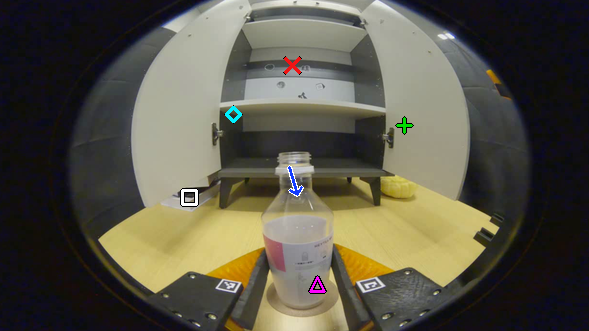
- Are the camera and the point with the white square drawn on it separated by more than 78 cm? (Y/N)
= N
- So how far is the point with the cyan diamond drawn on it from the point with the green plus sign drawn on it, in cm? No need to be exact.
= 52
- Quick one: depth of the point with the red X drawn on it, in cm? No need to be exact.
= 58
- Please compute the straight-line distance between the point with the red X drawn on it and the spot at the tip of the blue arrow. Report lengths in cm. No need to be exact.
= 73
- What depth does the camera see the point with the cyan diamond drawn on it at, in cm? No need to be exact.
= 47
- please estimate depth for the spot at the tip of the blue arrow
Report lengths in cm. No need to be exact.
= 11
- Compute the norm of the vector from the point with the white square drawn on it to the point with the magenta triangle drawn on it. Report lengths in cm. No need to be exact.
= 49
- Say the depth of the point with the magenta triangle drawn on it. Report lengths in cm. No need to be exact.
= 10
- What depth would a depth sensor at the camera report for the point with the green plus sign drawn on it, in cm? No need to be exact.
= 30
